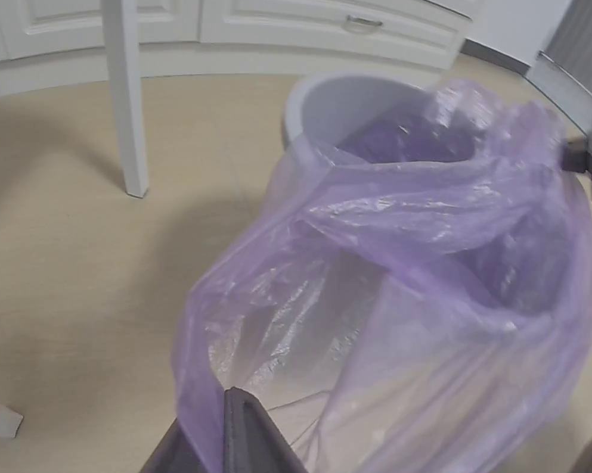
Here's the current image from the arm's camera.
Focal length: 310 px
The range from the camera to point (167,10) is 48.3 centimetres.
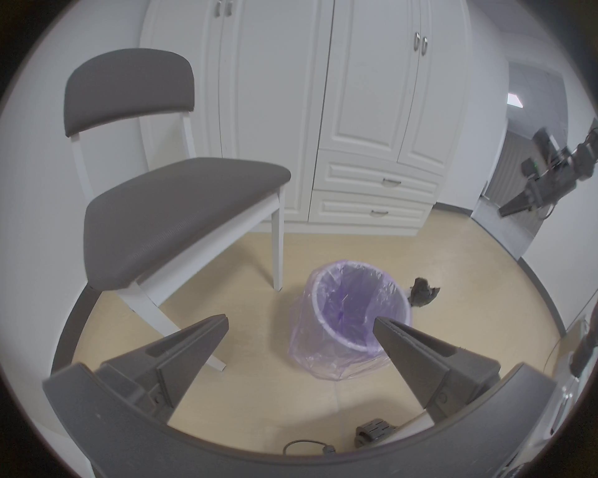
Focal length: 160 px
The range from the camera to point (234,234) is 26.2 centimetres.
